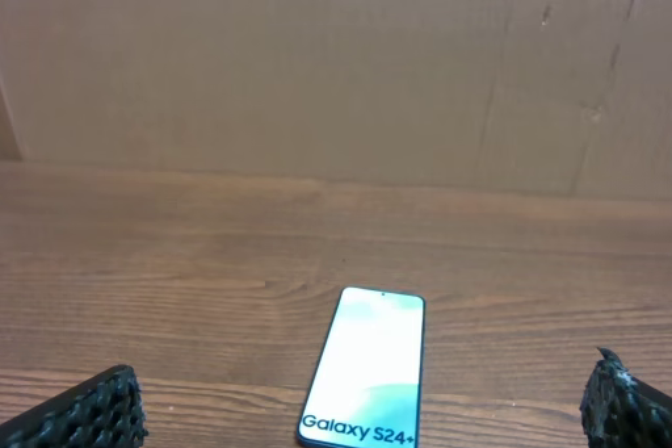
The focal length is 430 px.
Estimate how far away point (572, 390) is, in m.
0.308
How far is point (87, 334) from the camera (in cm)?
33.4
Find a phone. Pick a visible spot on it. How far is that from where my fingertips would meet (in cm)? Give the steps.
Where the fingertips would meet: at (345, 388), depth ≈ 9.5 cm
Phone: at (358, 419), depth ≈ 27.0 cm
Forward = object depth - fingertip depth = 27.0 - 9.5 = 17.5 cm
Right of the fingertips ≈ 0.7 cm
Down from the fingertips ≈ 8.2 cm
Distance = sqrt(forward^2 + right^2 + down^2) = sqrt(17.5^2 + 0.7^2 + 8.2^2) = 19.3 cm
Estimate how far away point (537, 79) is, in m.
0.544
